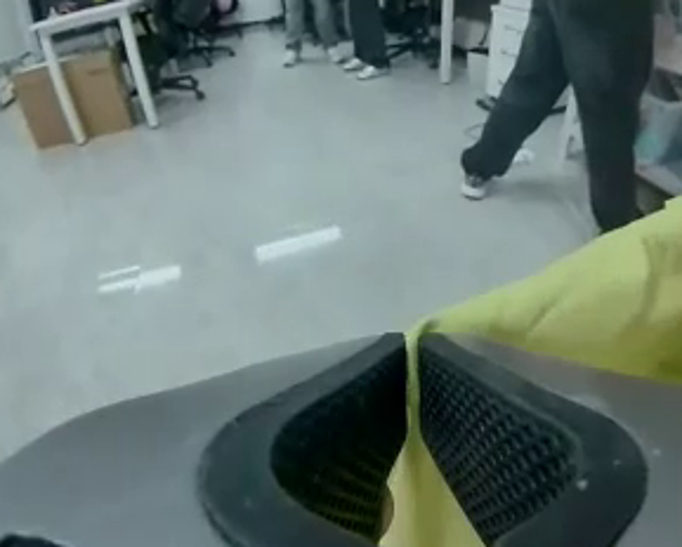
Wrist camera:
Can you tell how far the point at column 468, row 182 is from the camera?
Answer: The point at column 468, row 182 sits about 1259 mm away.
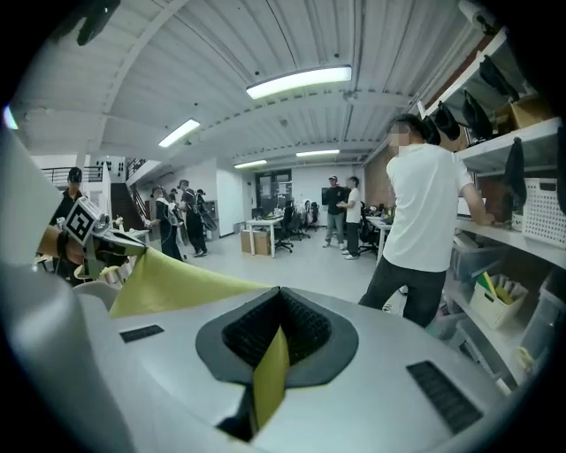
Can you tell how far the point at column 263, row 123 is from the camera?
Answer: The point at column 263, row 123 sits about 2461 mm away.
